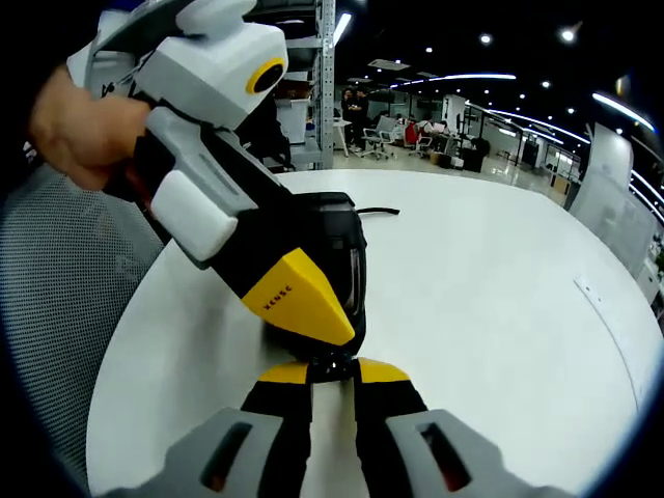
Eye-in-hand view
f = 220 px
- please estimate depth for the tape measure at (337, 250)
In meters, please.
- 0.104 meters
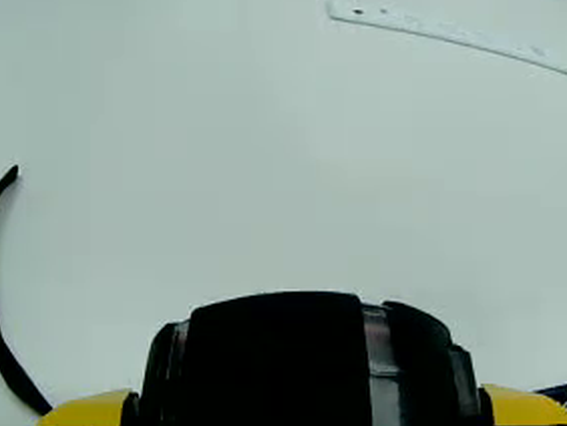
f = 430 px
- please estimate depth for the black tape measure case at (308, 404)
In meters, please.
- 0.071 meters
